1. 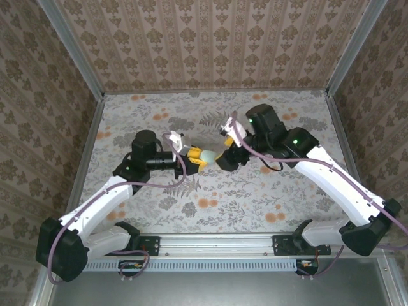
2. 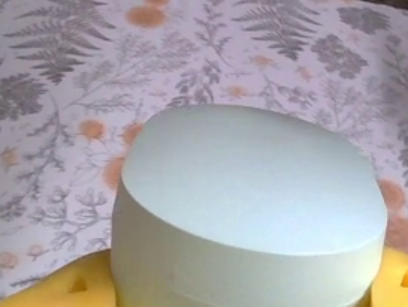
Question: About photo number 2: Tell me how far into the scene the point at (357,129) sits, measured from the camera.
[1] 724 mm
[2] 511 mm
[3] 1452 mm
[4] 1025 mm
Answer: [2] 511 mm

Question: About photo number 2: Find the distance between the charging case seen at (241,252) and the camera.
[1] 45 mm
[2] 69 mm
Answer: [2] 69 mm

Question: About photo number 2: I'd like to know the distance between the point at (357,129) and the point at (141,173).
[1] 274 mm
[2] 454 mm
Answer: [2] 454 mm

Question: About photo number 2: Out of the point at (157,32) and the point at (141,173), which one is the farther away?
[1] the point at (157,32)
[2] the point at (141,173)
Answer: [1] the point at (157,32)

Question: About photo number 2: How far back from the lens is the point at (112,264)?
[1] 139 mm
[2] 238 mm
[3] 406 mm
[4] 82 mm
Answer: [4] 82 mm

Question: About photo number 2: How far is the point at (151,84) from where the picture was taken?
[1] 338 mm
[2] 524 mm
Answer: [2] 524 mm

